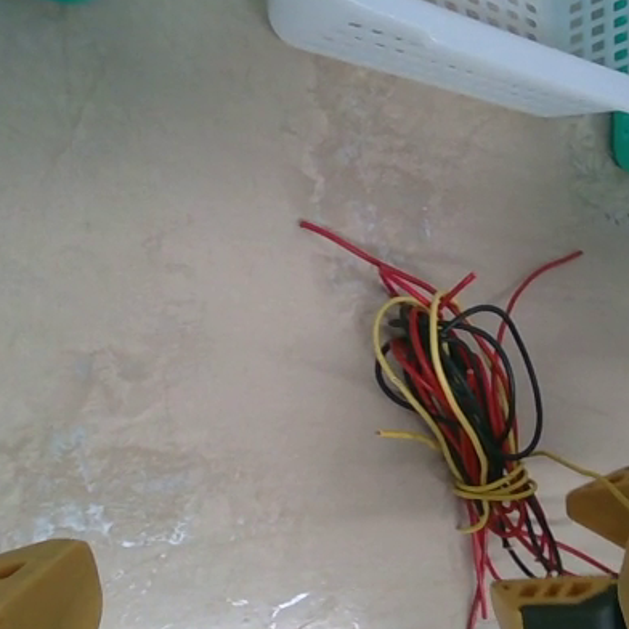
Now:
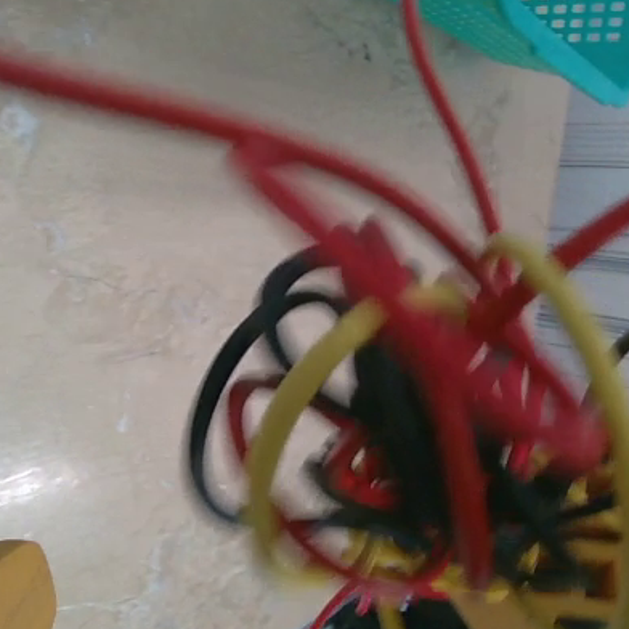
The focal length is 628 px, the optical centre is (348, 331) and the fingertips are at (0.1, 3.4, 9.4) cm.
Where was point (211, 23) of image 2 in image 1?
[506, 213]
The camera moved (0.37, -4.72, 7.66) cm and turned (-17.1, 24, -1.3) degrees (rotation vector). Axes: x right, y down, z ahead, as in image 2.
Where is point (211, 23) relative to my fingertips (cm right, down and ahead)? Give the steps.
In image 1: (506, 213)
Lens distortion: small, but the parallax is too slight for a reliable depth
Depth by eye ≈ 27.9 cm
Right of the camera ≈ -6.2 cm
Down from the camera ≈ -13.8 cm
From the fingertips = (right, down, depth) - fingertips = (-6.2, -13.8, 27.9) - (0.1, 3.4, 9.4) = (-6.3, -17.2, 18.5) cm
Would the fingertips close on that exact spot? no
